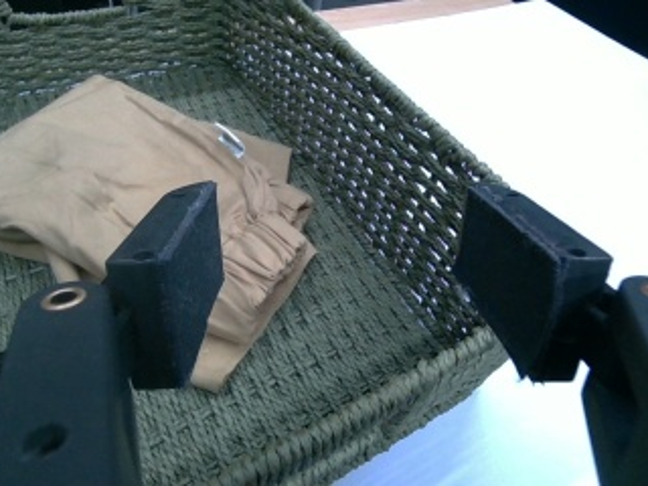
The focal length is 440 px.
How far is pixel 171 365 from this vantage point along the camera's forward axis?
0.08 metres

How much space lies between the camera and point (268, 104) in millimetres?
379

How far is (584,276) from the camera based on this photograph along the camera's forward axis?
7.8 centimetres

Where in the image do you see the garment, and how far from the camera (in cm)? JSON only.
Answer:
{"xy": [122, 191], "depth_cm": 27.4}

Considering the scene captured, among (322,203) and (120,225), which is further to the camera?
(322,203)

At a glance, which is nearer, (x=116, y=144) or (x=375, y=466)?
(x=375, y=466)

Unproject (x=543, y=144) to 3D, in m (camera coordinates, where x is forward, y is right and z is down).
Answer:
(0.433, 0.216, -0.097)

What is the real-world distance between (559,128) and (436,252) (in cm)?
30.5

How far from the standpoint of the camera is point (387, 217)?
278 millimetres

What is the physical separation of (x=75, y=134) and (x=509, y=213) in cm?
29.6

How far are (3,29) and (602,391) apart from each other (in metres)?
0.42

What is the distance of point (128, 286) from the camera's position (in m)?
0.08

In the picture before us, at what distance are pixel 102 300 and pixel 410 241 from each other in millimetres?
212

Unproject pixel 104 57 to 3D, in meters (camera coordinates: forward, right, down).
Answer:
(0.370, -0.187, -0.158)

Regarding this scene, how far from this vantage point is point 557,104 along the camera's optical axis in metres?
0.49

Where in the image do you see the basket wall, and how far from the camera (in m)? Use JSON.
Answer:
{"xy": [365, 152], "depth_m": 0.274}

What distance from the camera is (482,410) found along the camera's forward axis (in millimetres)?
247

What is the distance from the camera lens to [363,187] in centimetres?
28.8

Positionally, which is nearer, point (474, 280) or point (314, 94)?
point (474, 280)
